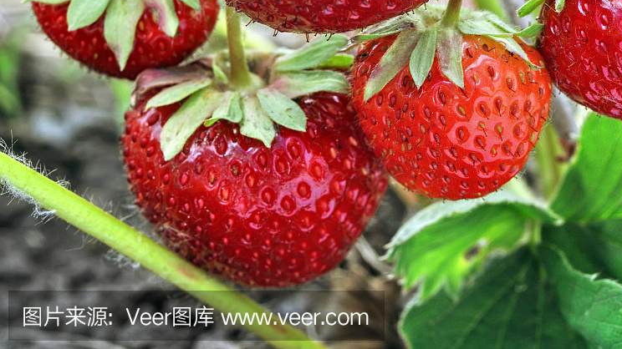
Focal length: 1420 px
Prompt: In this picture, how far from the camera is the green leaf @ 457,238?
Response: Looks like 22.0 cm.

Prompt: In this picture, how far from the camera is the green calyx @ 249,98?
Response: Looks like 18.7 cm.

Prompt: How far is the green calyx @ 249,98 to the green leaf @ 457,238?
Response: Estimated: 4.8 cm.

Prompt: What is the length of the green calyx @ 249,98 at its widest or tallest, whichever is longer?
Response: Around 2.8 cm long.

